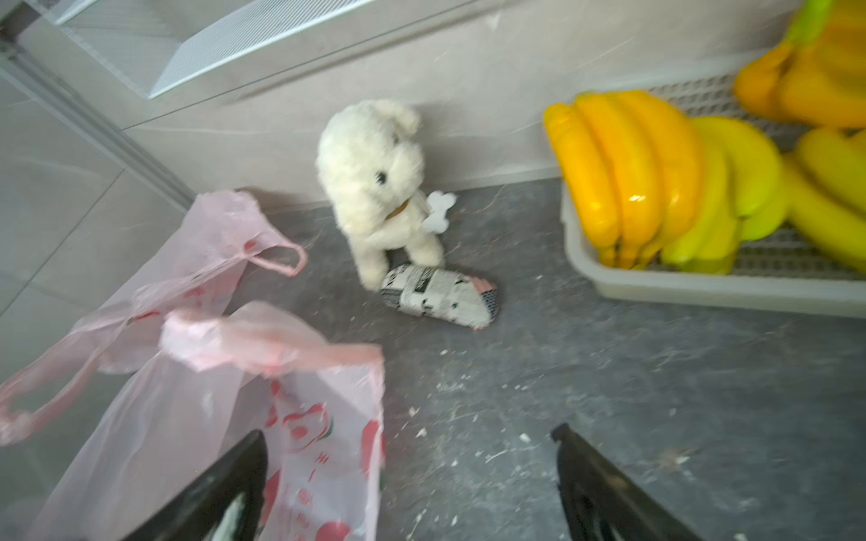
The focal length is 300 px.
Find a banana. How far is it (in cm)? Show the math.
Location: (618, 134)
Edges: (604, 94), (644, 244)
Span in pixels = √((644 − 604)² + (244 − 94)²) = 155 px
Actual span ≈ 14.7 cm
Depth = focal length × actual span ÷ span in pixels = 300 × 14.7 ÷ 155 = 28.5 cm
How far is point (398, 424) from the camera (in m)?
0.358
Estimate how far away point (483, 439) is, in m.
0.321
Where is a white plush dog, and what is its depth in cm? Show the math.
Location: (371, 160)
Edges: (332, 202), (419, 187)
Span in pixels = √((419 − 332)² + (202 − 187)²) = 88 px
Actual span ≈ 9.3 cm
Depth = focal length × actual span ÷ span in pixels = 300 × 9.3 ÷ 88 = 31.7 cm
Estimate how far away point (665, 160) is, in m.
0.260
